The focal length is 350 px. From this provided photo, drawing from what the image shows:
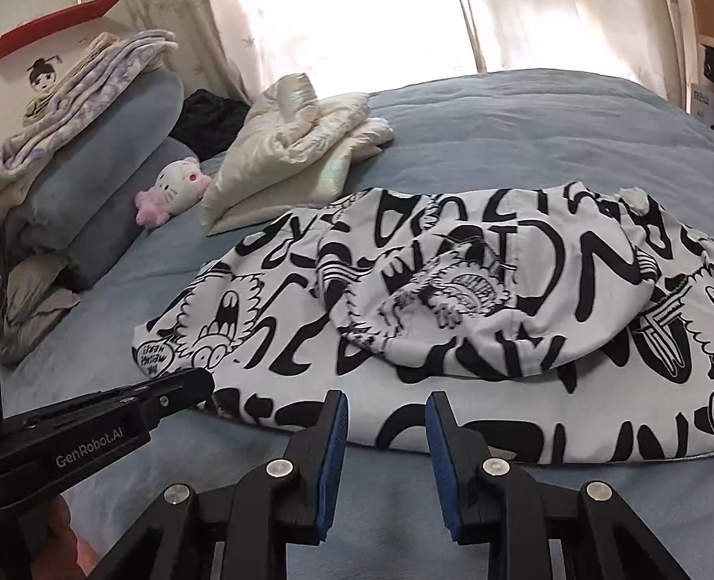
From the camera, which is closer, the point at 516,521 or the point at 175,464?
the point at 516,521

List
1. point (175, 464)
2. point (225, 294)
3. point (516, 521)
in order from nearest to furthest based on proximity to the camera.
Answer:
1. point (516, 521)
2. point (175, 464)
3. point (225, 294)

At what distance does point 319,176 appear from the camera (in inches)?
25.93

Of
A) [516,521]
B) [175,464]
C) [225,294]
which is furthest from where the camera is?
[225,294]

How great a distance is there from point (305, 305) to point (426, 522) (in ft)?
0.926

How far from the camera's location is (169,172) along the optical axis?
940 mm

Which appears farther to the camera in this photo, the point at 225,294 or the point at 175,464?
the point at 225,294

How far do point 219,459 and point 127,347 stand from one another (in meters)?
0.358

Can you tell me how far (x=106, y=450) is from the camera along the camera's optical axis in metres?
0.168

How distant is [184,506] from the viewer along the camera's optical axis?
6.4cm

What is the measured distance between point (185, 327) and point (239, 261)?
140mm

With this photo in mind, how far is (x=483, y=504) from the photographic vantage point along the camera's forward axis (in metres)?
0.068

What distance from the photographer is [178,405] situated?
249mm

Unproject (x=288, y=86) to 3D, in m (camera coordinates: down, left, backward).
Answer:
(-0.476, 0.165, -0.700)

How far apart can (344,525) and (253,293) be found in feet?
1.099

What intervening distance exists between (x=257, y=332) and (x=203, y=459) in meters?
0.169

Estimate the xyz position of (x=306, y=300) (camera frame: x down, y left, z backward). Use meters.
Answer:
(0.012, 0.063, -0.428)

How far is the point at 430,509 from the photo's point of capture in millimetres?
214

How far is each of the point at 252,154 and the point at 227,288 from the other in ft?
0.917

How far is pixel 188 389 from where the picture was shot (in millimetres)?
269

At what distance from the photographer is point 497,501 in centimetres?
6.8

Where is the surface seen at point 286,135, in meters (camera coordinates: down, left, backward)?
(-0.317, 0.147, -0.655)
